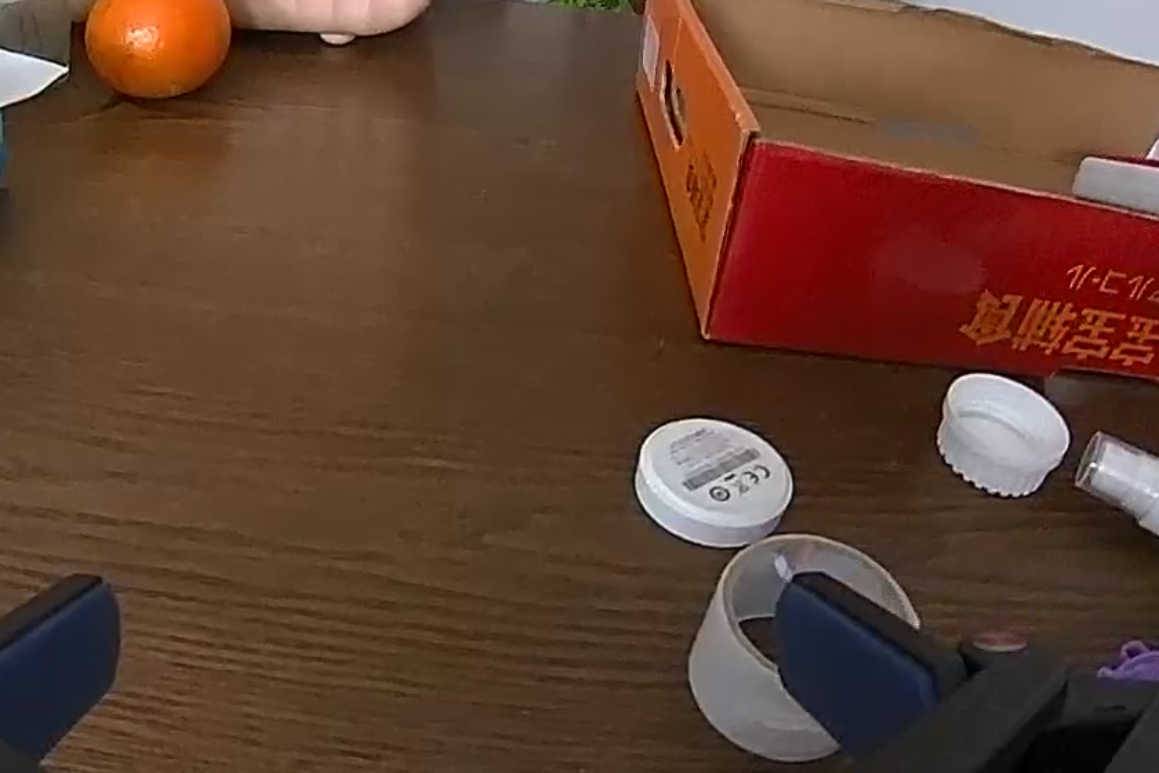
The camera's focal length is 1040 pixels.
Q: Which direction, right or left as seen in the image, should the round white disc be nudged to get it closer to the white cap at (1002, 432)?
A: right
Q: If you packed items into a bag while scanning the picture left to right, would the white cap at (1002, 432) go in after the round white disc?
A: yes
